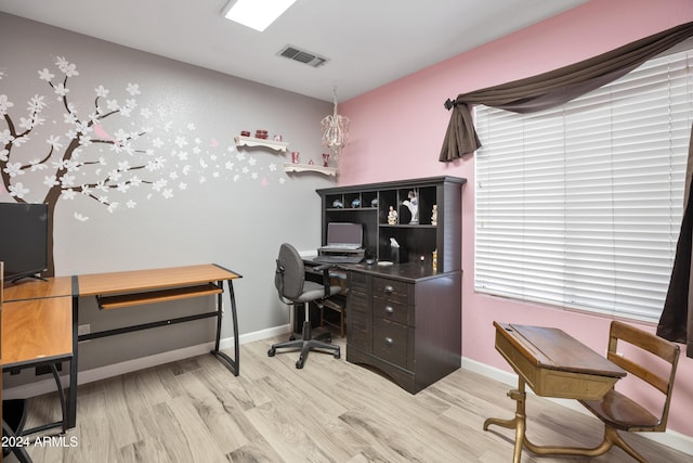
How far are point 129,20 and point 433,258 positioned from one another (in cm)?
304

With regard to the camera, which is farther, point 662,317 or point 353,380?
point 353,380

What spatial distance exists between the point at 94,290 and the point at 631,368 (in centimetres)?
325

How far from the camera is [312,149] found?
13.2ft

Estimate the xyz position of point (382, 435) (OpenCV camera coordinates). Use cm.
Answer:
(22, 126, 205)

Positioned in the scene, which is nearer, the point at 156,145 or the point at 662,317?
the point at 662,317

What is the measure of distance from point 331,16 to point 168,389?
3.05 metres

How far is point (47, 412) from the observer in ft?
7.47

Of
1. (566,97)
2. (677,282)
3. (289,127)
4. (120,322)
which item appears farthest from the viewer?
(289,127)

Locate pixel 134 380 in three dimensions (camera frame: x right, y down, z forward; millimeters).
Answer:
(-1726, 1209, 2709)

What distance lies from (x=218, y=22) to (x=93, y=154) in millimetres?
1449

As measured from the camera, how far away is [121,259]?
110 inches

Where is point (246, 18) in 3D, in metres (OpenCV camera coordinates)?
(-0.73, -1.54, 2.41)

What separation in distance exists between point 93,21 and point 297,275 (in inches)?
96.4

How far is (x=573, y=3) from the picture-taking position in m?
2.24

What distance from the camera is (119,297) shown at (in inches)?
96.8

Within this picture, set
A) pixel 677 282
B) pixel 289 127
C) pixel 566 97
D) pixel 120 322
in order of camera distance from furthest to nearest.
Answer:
pixel 289 127 > pixel 120 322 > pixel 566 97 > pixel 677 282

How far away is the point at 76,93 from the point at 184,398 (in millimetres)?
2491

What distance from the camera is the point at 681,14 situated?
190cm

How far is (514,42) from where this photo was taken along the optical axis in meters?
2.59

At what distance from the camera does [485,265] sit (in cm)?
282

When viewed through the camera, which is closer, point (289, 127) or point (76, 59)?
point (76, 59)

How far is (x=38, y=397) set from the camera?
8.07 feet
